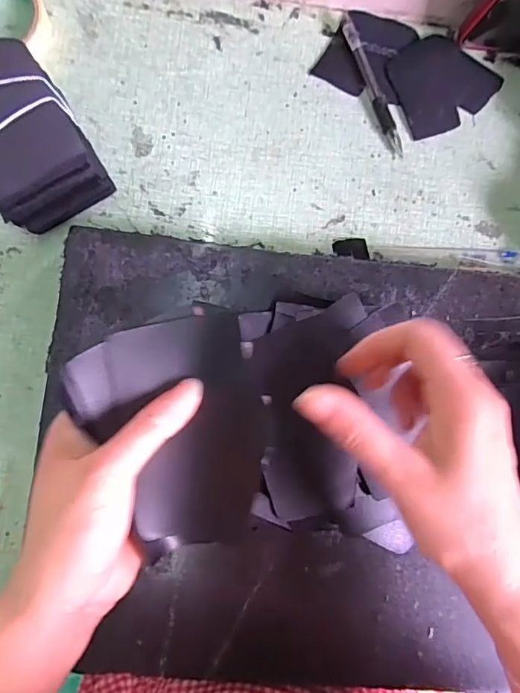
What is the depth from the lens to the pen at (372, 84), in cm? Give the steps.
Edge pixels: (343, 13), (400, 157)
Actual size across the line of sight ≈ 12.9 cm
Size in pixels = √((400 - 343)² + (157 - 13)²) = 155 px
Focal length ≈ 480 px
Distance from the camera = focal length × actual size / size in pixels = 480 × 12.9 / 155 = 39.9 cm
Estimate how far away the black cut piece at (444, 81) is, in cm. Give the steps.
Edge pixels: (404, 116), (502, 77)
Actual size across the line of sight ≈ 9.0 cm
Size in pixels = √((502 - 404)² + (116 - 77)²) = 105 px
Distance from the camera = focal length × actual size / size in pixels = 480 × 9.0 / 105 = 41.1 cm
